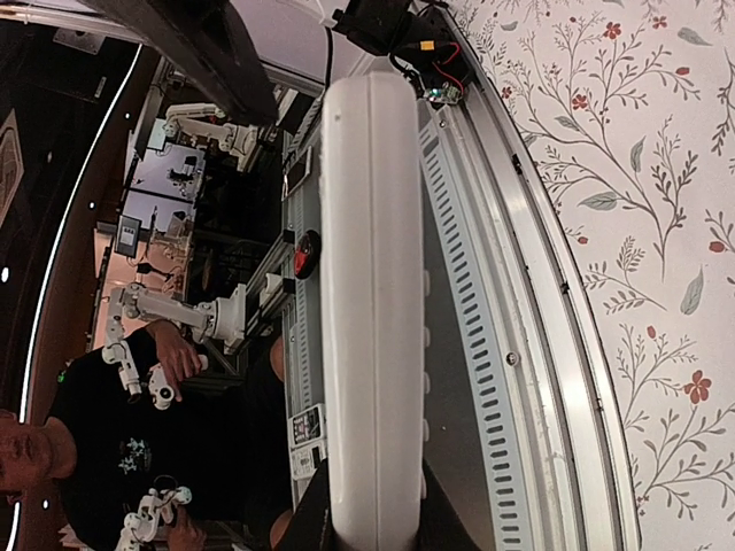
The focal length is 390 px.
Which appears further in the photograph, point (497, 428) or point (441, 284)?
point (441, 284)

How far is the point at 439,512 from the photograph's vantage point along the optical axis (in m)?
0.07

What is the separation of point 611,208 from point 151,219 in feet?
11.98

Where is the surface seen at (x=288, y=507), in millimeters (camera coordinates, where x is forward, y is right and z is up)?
(670, -160, -464)

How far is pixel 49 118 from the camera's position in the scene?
310.2 centimetres

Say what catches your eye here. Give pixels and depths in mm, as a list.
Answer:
- metal rail [505, 344]: 309 mm

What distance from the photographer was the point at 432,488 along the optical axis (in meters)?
0.08

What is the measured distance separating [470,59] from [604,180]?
0.808 ft

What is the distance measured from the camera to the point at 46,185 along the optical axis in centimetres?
338.0

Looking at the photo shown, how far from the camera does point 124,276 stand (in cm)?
300.8

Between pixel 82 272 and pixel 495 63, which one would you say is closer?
pixel 495 63

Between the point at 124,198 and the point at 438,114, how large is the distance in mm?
3629

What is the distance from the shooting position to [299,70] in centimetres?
69.6

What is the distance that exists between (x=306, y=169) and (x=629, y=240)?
67.5 cm

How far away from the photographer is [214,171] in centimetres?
352.8

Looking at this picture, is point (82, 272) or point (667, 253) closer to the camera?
point (667, 253)

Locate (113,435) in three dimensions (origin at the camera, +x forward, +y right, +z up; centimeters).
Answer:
(71.0, -58.5, -37.0)

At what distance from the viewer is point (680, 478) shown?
0.16 meters
